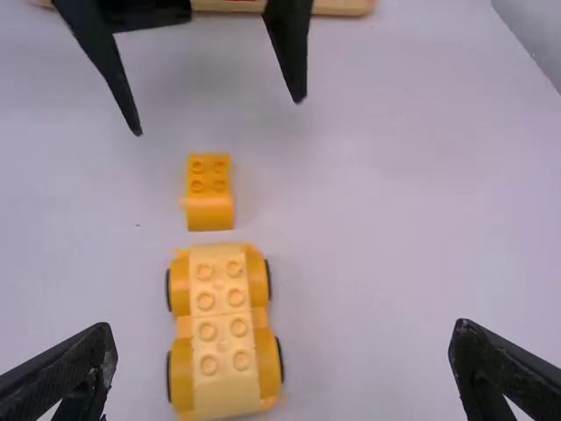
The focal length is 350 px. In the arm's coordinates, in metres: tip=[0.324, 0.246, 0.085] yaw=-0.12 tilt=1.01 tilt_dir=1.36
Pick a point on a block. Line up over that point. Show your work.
Block: pixel (207, 202)
Where the gripper would land: (260, 377)
Gap right in the picture ≈ -0.037 m
Gap up in the picture ≈ 0.108 m
Picture right, in the arm's axes = (cos(yaw), sin(yaw)) = (cos(-0.12), sin(-0.12)) = (0.993, -0.120)
Picture up, in the arm's axes = (-sin(yaw), cos(yaw)) = (0.120, 0.993)
Move = gap right × picture right + gap up × picture up = -0.037 × (0.993, -0.120) + 0.108 × (0.120, 0.993) = (-0.024, 0.112) m
Goal = tip + move = (0.324, 0.246) + (-0.024, 0.112) = (0.300, 0.358) m
Length of the move = √((-0.024)² + 0.112²) = 0.115 m
Lined up before moving (within 0.02 m)? 0.115 ≥ 0.02, so no
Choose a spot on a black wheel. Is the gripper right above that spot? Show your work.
Black wheel: pixel (168, 300)
Where the gripper would land: (260, 377)
Gap right in the picture ≈ -0.055 m
Gap up in the picture ≈ 0.044 m
Picture right, in the arm's axes = (cos(yaw), sin(yaw)) = (cos(-0.12), sin(-0.12)) = (0.993, -0.120)
Picture up, in the arm's axes = (-sin(yaw), cos(yaw)) = (0.120, 0.993)
Move = gap right × picture right + gap up × picture up = -0.055 × (0.993, -0.120) + 0.044 × (0.120, 0.993) = (-0.049, 0.050) m
Goal = tip + move = (0.324, 0.246) + (-0.049, 0.050) = (0.275, 0.296) m
Length of the move = √((-0.049)² + 0.050²) = 0.070 m
Lined up (within 0.02 m)? 0.070 ≥ 0.02, so no
